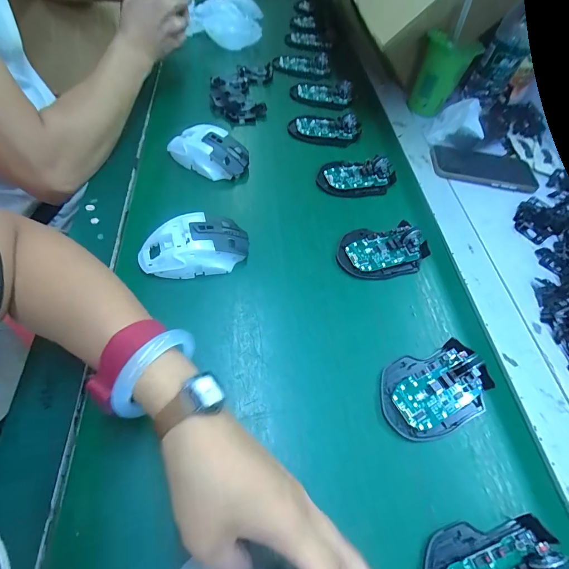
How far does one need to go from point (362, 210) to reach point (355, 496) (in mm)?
328

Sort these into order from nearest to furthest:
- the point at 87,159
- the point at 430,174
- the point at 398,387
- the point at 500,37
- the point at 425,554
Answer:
the point at 425,554 → the point at 398,387 → the point at 87,159 → the point at 430,174 → the point at 500,37

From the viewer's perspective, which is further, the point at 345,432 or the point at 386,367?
the point at 386,367

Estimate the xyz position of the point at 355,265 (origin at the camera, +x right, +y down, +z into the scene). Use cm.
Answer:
(8.4, -2.3, 39.3)

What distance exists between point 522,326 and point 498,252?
0.108 meters

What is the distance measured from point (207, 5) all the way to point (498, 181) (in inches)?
26.53

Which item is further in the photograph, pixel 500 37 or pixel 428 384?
pixel 500 37

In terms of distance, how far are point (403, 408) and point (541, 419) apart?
0.141 metres

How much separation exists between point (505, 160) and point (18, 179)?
69.4 cm

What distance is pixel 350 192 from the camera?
1.530 ft

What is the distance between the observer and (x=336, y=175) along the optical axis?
0.472m

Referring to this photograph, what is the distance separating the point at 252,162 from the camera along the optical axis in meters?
0.482

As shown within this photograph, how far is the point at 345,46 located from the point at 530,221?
0.454 metres

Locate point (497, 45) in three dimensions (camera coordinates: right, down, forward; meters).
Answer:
(0.359, -0.402, 0.562)

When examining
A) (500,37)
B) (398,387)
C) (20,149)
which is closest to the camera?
(398,387)

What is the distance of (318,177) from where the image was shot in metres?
0.474

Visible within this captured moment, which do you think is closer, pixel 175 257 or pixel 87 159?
pixel 175 257

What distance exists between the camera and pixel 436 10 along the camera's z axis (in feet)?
1.722

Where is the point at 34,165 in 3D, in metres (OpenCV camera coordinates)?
(-0.274, -0.131, 0.367)

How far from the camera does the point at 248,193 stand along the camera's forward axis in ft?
1.499

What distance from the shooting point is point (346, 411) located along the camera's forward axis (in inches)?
11.99

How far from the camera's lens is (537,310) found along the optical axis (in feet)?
1.291

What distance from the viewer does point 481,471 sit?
29.0 centimetres
